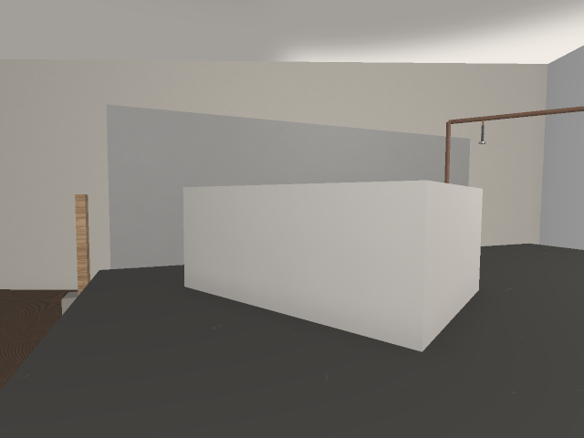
Is the spot at pixel (189, 211) at less than 1000 millimetres from the camera? Answer: yes
the depth at the spot at pixel (403, 213)? (in mm) A rough figure will do. Answer: 345
How far apart, point to point, are the spot at pixel (61, 381) and the spot at pixel (261, 178)? (in mm) A rough figure will do. Answer: 882
Depth to the spot at pixel (238, 225), please. (in mm) A rough figure will do. Answer: 496
the camera and the spot at pixel (261, 178) less than 500 millimetres apart? Answer: no
